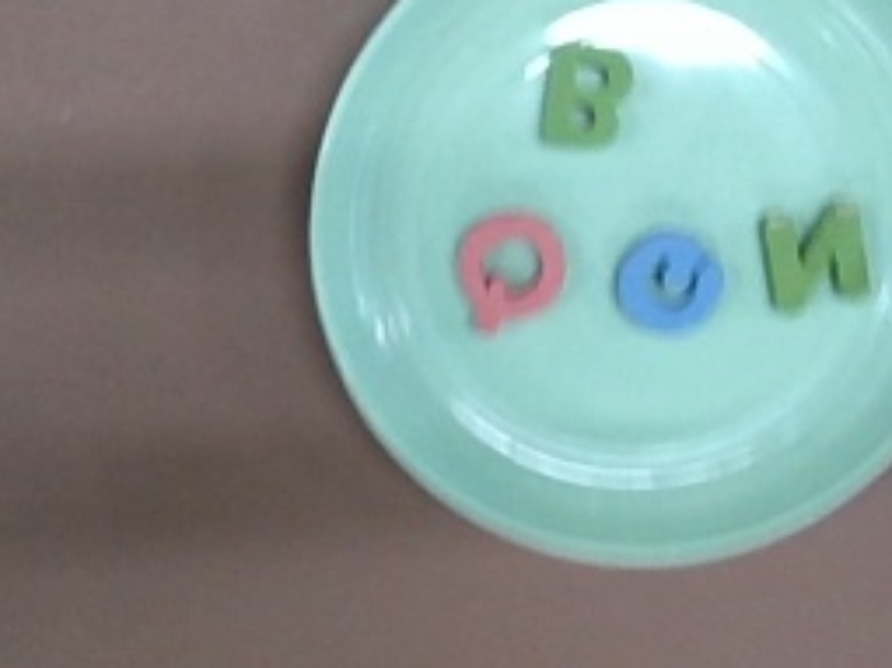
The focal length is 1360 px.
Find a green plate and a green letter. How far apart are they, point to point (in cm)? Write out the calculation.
Green plate: at (655, 197), depth ≈ 41.1 cm
Green letter: at (834, 250), depth ≈ 41.0 cm
Gap in the image plane ≈ 5.6 cm
Depth gap = 41.1 − 41.0 = 0.1 cm
Straight-line distance = √(gap in the image plane² + depth gap²) = √(5.6² + 0.1²) = 5.6 cm
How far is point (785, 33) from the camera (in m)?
0.400
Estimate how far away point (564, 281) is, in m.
0.415
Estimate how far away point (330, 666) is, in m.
0.443
